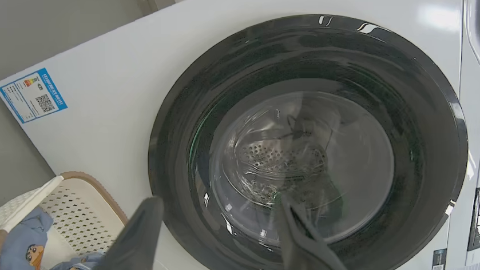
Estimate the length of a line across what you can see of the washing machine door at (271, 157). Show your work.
Physical size ≈ 43.6 cm
Edge pixels: (149, 176), (466, 128)
Apparent size = √((466 − 149)² + (176 − 128)²) = 321 px
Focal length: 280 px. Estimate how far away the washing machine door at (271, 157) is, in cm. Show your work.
Distance = focal length × physical size / apparent size = 280 × 43.6 / 321 = 38.0 cm
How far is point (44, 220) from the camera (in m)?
0.463
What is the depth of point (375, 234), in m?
0.462
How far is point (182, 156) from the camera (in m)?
0.427
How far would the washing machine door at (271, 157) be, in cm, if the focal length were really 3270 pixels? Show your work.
Distance = focal length × physical size / apparent size = 3270 × 43.6 / 321 = 444.1 cm
